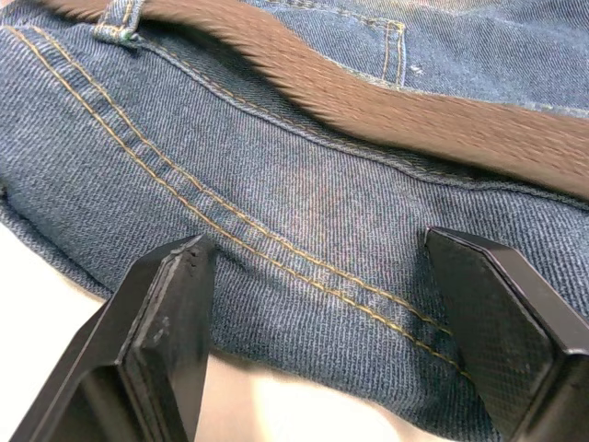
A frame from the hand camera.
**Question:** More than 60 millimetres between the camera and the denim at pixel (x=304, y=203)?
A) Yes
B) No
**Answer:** A)

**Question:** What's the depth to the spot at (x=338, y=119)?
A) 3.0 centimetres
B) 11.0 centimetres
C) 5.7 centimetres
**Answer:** B)

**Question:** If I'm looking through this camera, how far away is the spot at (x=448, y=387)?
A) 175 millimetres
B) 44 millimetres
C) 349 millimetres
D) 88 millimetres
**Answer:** D)

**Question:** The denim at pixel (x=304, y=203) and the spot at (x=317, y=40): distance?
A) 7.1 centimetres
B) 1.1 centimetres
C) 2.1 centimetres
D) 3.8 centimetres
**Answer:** A)

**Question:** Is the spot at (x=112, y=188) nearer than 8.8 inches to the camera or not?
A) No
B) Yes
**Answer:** B)

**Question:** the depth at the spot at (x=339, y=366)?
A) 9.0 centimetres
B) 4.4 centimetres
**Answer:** A)

